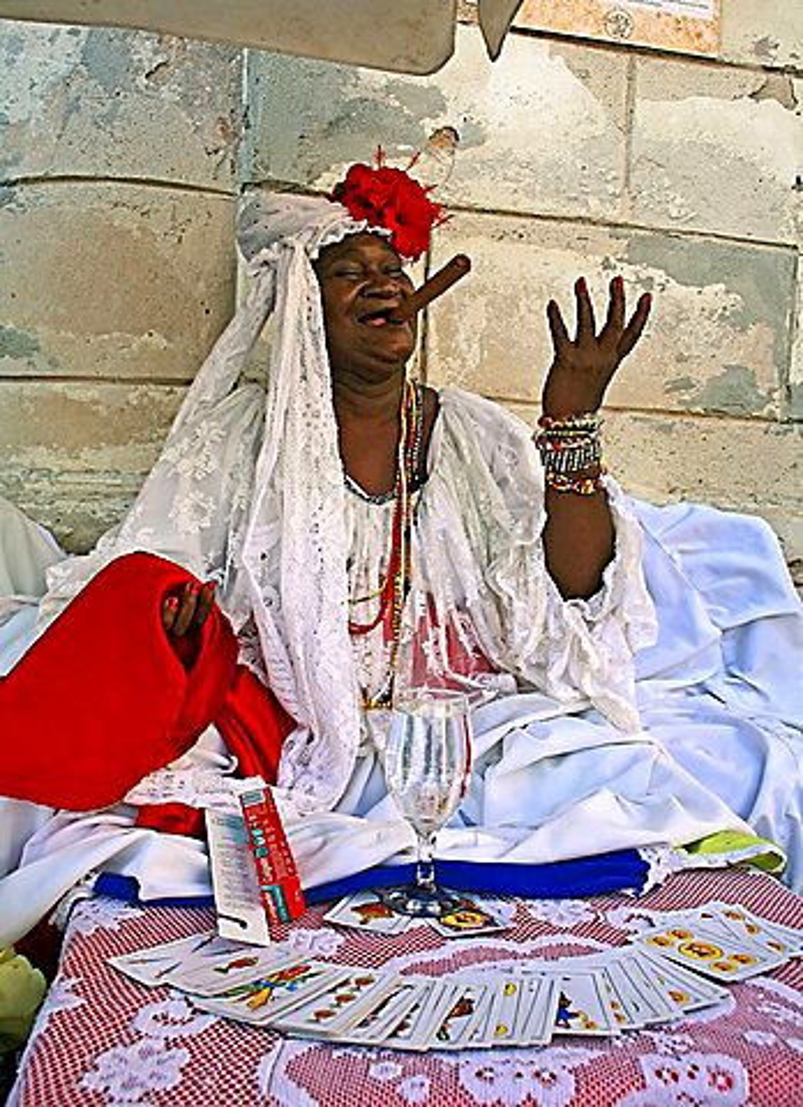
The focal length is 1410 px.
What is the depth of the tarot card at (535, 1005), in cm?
156.4
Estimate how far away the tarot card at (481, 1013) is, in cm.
153.3
